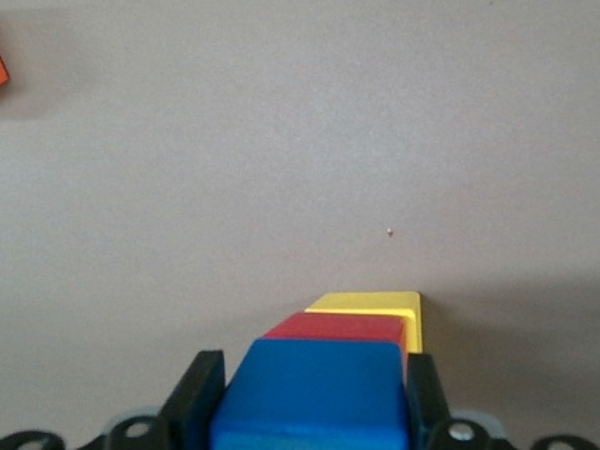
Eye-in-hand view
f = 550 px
**Work out how far pixel column 560, row 225 is from the camera's viewpoint. (in cm) No need to be exact. Don't use digits.**
Twenty-seven centimetres.

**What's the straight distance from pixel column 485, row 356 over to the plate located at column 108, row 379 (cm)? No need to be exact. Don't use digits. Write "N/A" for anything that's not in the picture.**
N/A

**Where in the image can you see a red block? Write "N/A" for anything that's not in the picture.**
column 339, row 327

**Where in the image can you see a yellow cube? Write "N/A" for anything that's not in the picture.**
column 366, row 303

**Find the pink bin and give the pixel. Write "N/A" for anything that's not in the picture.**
N/A

**Compute the norm of the vector from the blue block located at column 309, row 415 to pixel column 20, row 30. (in cm) No need to be exact. Don't use digits. Write "N/A" for anything that's not in the picture.**
Thirty-one centimetres.

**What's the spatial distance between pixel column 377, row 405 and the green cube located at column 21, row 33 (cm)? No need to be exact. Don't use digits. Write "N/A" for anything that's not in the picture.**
N/A

